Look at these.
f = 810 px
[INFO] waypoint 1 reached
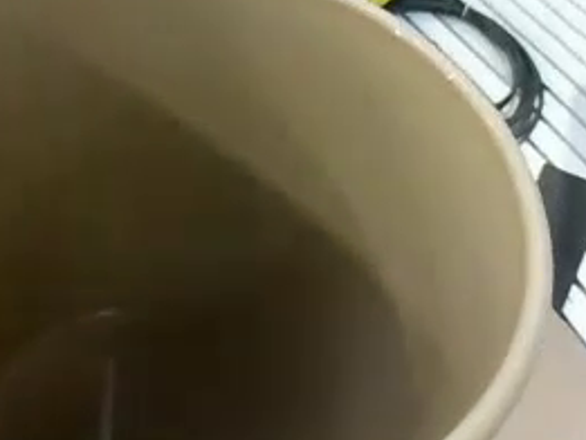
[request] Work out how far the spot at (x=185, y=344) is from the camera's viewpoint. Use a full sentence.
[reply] The spot at (x=185, y=344) sits 0.174 m from the camera.
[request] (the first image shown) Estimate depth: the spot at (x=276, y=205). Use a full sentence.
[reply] The depth of the spot at (x=276, y=205) is 0.145 m.
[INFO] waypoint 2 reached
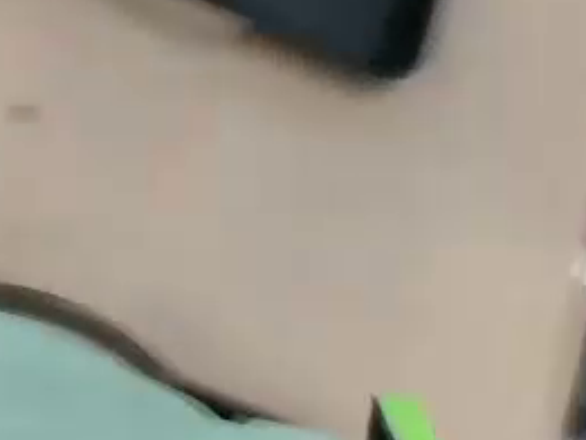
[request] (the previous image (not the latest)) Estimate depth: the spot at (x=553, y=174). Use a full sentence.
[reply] From where the picture was taken, the spot at (x=553, y=174) is about 0.659 m away.
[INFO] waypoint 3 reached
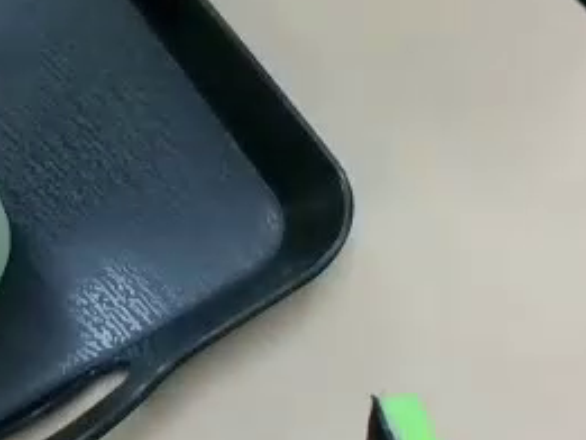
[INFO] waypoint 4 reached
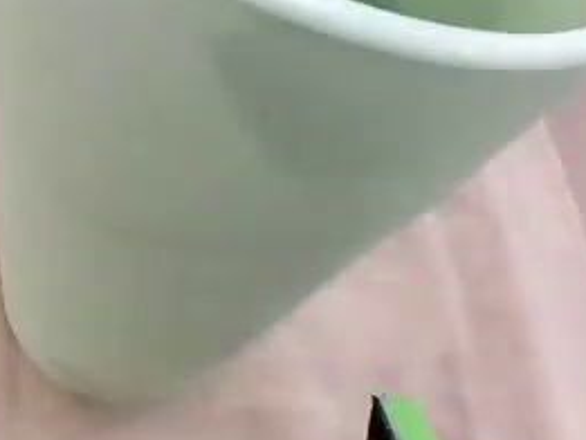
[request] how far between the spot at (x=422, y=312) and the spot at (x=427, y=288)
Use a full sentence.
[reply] Taking depth into account, the spot at (x=422, y=312) and the spot at (x=427, y=288) are 0.009 m apart.
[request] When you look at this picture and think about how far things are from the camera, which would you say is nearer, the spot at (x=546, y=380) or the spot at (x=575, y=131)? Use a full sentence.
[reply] Of the spot at (x=546, y=380) and the spot at (x=575, y=131), the shallower in depth is the spot at (x=546, y=380).
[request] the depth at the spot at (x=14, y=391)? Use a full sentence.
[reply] The range from the camera to the spot at (x=14, y=391) is 0.193 m.
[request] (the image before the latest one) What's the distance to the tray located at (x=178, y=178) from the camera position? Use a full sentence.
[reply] Looking through the camera, the tray located at (x=178, y=178) is about 0.317 m away.
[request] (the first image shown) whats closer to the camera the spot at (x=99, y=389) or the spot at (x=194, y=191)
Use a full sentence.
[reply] Checking the spot at (x=99, y=389) against the spot at (x=194, y=191), the one with less depth is the spot at (x=194, y=191).
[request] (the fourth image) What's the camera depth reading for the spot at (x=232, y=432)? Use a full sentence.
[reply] The distance between the lens and the spot at (x=232, y=432) is 0.210 m.
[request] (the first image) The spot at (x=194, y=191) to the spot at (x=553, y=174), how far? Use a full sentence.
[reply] The real-world distance between the spot at (x=194, y=191) and the spot at (x=553, y=174) is approximately 0.563 m.
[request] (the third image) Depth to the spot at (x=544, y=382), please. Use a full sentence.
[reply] The depth of the spot at (x=544, y=382) is 0.295 m.
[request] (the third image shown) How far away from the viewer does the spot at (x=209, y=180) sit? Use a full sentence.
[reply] The camera is separated from the spot at (x=209, y=180) by 0.318 m.
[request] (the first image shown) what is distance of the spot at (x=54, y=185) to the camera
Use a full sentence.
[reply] The camera sees the spot at (x=54, y=185) at a depth of 0.141 m.
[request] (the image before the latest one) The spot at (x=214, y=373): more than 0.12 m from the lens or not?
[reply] yep
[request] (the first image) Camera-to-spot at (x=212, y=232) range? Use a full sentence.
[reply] The estimated depth of the spot at (x=212, y=232) from the camera is 0.154 m.
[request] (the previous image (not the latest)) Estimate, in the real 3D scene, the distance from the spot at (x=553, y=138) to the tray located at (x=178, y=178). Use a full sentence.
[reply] A string stretched from the spot at (x=553, y=138) to the tray located at (x=178, y=178) would measure 0.160 m.
